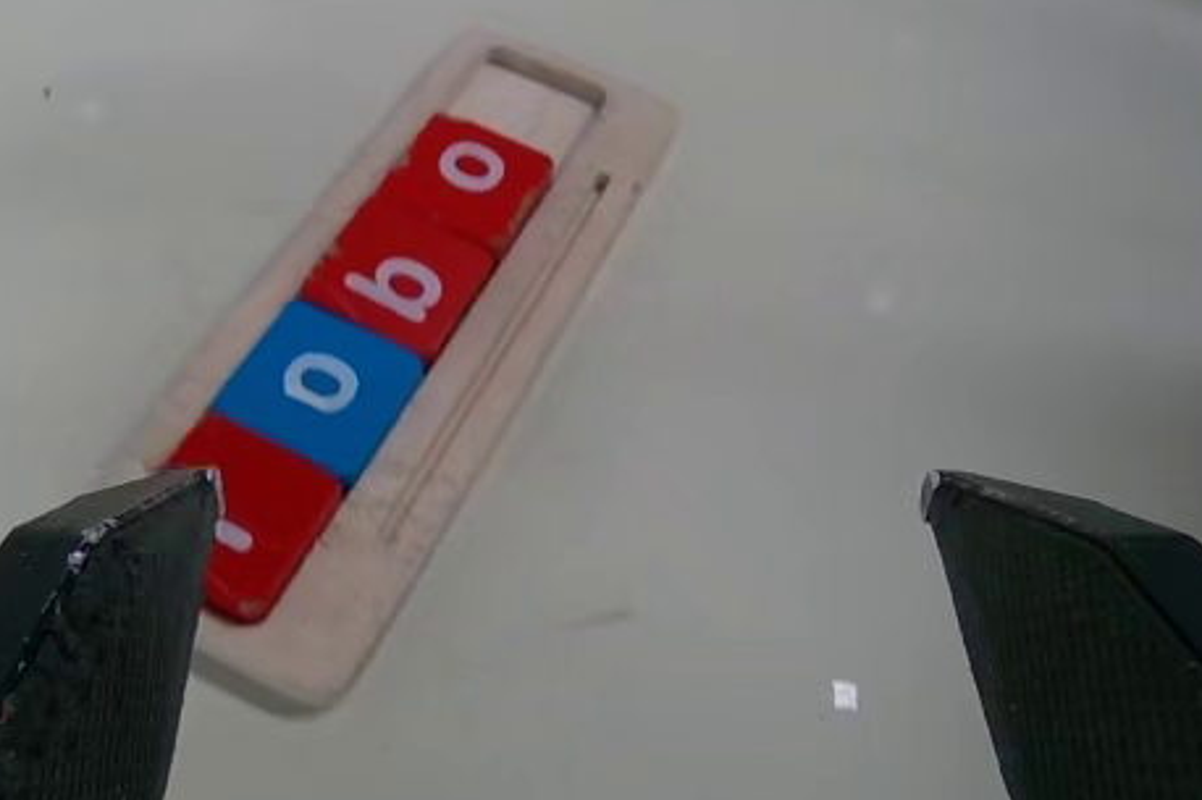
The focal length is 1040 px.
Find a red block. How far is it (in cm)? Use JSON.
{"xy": [402, 276], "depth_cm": 21.4}
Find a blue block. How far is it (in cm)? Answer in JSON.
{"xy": [318, 386], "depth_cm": 19.8}
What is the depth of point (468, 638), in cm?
18.2
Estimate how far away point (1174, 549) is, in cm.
7.4
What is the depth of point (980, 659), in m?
0.094
